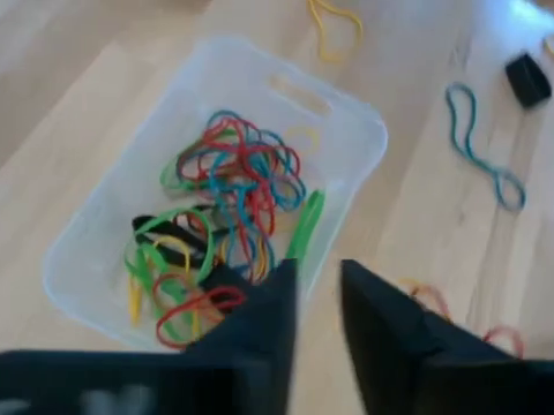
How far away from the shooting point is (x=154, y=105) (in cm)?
30.8

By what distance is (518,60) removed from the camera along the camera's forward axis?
0.397 meters

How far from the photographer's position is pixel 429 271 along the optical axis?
31.8cm

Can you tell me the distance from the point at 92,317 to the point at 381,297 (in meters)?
0.234

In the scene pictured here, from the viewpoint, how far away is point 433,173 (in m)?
0.349

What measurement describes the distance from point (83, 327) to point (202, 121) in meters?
0.180

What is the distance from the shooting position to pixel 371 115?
13.88 inches

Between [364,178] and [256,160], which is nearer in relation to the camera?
[256,160]

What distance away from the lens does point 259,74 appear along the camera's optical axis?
1.113 ft

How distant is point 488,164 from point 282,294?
35.7cm

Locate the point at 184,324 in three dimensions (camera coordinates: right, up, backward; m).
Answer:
(-0.065, -0.082, -0.258)

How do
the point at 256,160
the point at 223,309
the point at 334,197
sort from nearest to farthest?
1. the point at 223,309
2. the point at 256,160
3. the point at 334,197

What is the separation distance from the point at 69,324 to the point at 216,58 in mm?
245

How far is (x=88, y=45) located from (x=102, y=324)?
0.227 meters

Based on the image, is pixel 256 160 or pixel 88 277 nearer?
pixel 88 277

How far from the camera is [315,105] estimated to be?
343mm

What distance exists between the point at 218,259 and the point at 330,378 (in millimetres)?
122

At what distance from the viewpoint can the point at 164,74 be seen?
1.043 ft

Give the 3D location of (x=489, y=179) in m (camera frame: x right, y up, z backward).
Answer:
(0.205, 0.027, -0.362)

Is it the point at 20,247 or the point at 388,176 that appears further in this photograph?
the point at 388,176

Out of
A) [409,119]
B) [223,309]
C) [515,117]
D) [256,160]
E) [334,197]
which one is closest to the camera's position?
[223,309]

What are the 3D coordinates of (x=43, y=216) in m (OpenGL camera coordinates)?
(-0.168, -0.006, -0.264)

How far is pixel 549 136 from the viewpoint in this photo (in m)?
0.396
